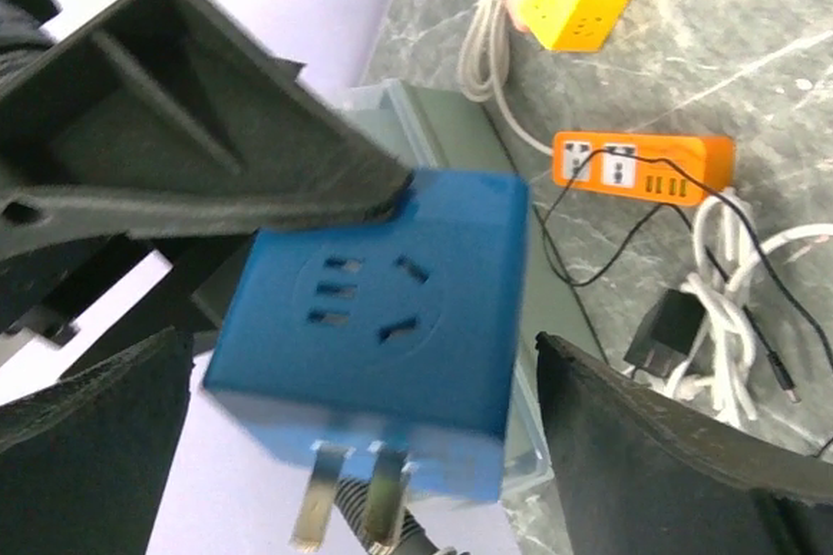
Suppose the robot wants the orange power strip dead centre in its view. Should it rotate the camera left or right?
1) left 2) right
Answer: 2
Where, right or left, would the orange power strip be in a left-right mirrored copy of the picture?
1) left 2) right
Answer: 1
